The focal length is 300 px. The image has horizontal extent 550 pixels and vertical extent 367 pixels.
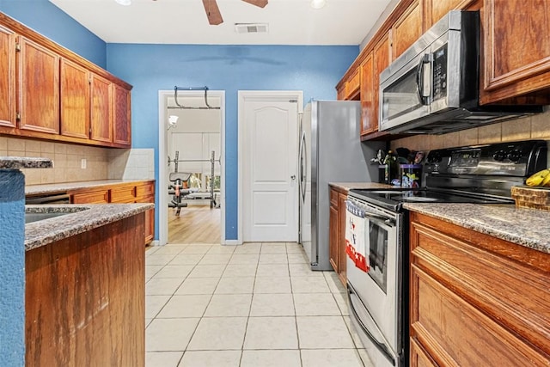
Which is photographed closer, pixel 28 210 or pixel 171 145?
pixel 28 210

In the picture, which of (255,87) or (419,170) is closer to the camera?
(419,170)

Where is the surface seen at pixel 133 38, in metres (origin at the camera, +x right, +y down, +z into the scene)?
(-1.86, -1.91, 4.01)

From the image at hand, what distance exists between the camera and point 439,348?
3.57ft

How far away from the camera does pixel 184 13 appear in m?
3.39

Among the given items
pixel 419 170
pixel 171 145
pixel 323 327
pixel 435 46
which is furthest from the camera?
pixel 171 145

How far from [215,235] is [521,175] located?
13.1 feet

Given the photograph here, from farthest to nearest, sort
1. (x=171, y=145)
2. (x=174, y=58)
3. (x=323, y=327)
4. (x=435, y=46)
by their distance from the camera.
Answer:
(x=171, y=145) → (x=174, y=58) → (x=323, y=327) → (x=435, y=46)

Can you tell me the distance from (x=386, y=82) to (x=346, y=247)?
4.18 feet

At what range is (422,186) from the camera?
2.41 metres

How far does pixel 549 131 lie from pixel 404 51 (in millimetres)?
1092

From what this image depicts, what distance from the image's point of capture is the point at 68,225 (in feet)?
2.76

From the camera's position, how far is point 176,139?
29.8ft

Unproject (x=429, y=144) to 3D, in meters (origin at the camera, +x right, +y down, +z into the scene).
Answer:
(1.26, -0.31, 2.48)

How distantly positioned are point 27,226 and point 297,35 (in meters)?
3.83

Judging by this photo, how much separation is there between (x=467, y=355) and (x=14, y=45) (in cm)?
344

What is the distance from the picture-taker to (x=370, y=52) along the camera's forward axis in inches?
112

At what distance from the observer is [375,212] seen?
64.1 inches

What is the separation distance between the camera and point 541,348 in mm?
676

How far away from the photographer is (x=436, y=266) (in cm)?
112

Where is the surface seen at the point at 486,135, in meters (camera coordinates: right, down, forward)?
(1.26, -0.29, 1.82)

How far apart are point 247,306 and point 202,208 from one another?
19.1ft

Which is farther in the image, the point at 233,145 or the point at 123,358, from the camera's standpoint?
the point at 233,145
